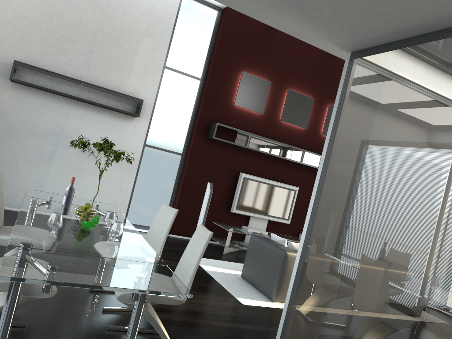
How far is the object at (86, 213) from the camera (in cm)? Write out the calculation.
Edge pixels: (74, 212), (98, 213)
True size ≈ 19.2 cm
Apparent size = sqrt((98 - 74)^2 + (213 - 212)^2) = 24 px
Focal length ≈ 390 px
Distance = focal length * true size / apparent size = 390 * 19.2 / 24 = 312.0 cm
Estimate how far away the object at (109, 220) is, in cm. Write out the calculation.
Edge pixels: (108, 211), (108, 228)
True size ≈ 14.6 cm
Apparent size = 228 - 211 = 17 px
Distance = focal length * true size / apparent size = 390 * 14.6 / 17 = 334.9 cm
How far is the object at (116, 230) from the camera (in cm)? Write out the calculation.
Edge pixels: (119, 221), (113, 240)
True size ≈ 14.5 cm
Apparent size = sqrt((119 - 113)^2 + (240 - 221)^2) = 20 px
Distance = focal length * true size / apparent size = 390 * 14.5 / 20 = 282.8 cm
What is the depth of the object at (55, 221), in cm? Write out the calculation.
Edge pixels: (54, 212), (54, 233)
True size ≈ 14.1 cm
Apparent size = 233 - 212 = 21 px
Distance = focal length * true size / apparent size = 390 * 14.1 / 21 = 261.9 cm
